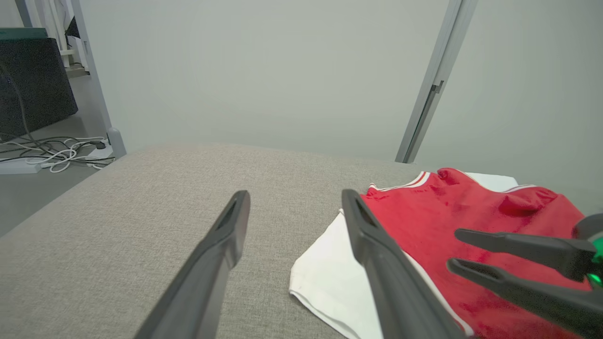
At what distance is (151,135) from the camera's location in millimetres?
769

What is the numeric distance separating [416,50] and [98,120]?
70.95 inches

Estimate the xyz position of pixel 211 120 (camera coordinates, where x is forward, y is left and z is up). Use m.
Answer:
(0.727, 0.287, 0.194)

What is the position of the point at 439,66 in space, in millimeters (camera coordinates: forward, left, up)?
(619, -377, 318)

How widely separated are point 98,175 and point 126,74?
1.642 ft

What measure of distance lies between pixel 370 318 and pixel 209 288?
0.165m

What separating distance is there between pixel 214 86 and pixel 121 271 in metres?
0.604

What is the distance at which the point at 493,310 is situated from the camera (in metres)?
0.192

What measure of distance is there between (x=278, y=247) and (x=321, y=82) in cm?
54.9

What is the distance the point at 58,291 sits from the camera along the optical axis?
7.03 inches

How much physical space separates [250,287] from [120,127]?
850mm

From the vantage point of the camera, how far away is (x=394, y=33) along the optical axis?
1.900 ft

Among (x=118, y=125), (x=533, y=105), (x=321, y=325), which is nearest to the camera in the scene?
(x=321, y=325)

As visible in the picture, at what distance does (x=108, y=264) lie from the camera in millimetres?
203

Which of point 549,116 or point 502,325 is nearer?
point 502,325

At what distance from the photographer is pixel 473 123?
27.08 inches

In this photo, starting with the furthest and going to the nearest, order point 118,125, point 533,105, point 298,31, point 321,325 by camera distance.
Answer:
point 118,125
point 533,105
point 298,31
point 321,325

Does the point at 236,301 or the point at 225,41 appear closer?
the point at 236,301

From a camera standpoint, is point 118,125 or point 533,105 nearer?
point 533,105

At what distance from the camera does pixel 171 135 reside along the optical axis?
761mm

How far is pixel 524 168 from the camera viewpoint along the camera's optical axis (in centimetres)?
74.6

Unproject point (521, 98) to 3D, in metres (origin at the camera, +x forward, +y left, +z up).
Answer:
(0.638, -0.633, 0.244)

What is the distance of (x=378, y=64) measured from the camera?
61.9 cm
